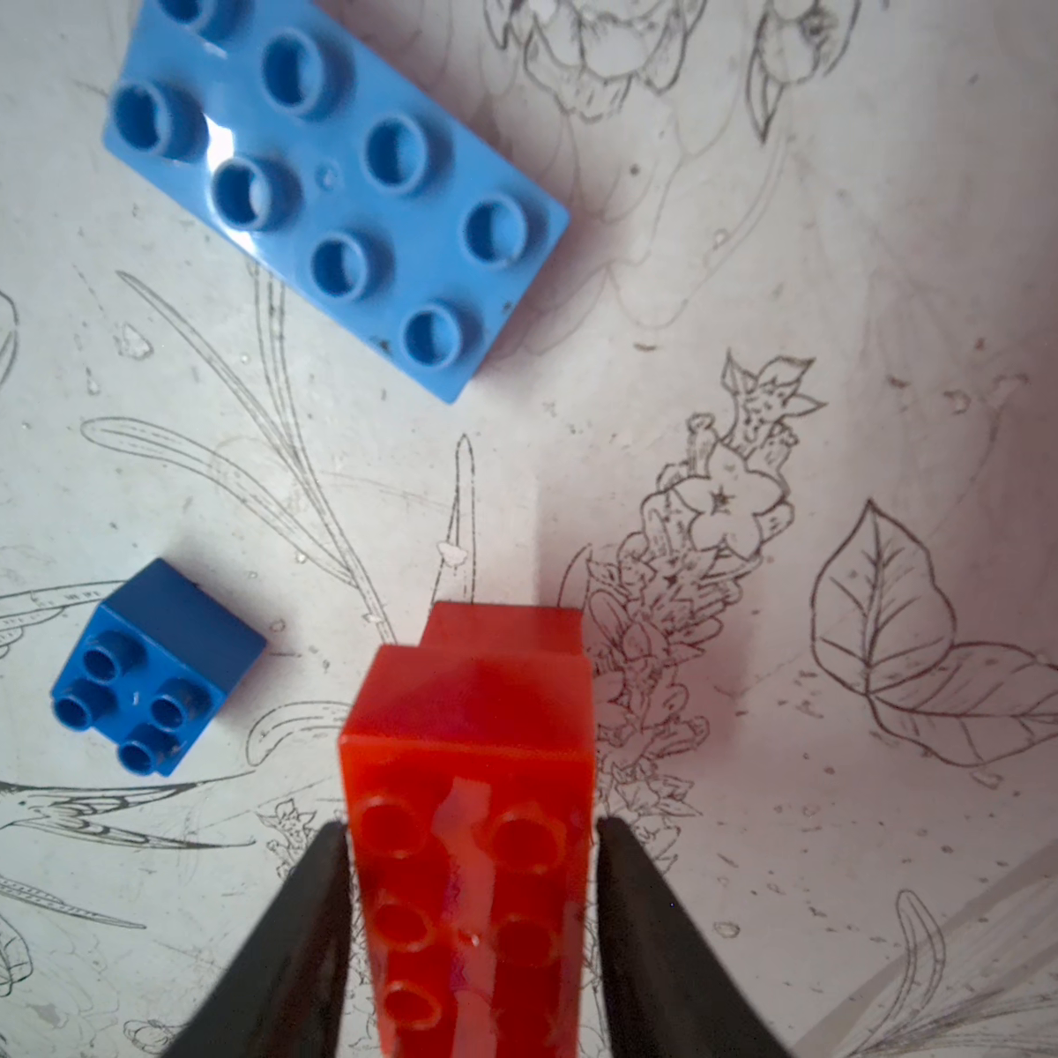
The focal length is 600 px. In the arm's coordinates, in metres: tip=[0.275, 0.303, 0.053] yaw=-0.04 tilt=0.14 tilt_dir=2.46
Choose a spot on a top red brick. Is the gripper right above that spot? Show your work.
Top red brick: at (468, 823)
Going straight down, the gripper lands at: (474, 858)
Error right in the image: about 0.001 m
Error up in the image: about 0.020 m
Image right, in the arm's axes = (cos(yaw), sin(yaw)) = (cos(-0.04), sin(-0.04)) = (0.999, -0.040)
Image up, in the arm's axes = (-sin(yaw), cos(yaw)) = (0.040, 0.999)
Move = error right * image right + error up * image up = 0.001 * (0.999, -0.040) + 0.020 * (0.040, 0.999) = (0.002, 0.020) m
New position = tip + move = (0.275, 0.303) + (0.002, 0.020) = (0.277, 0.323) m
Length of the move = sqrt(0.002^2 + 0.020^2) = 0.02010 m
Lined up (within 0.02 m)? 0.02010 >= 0.02, so no
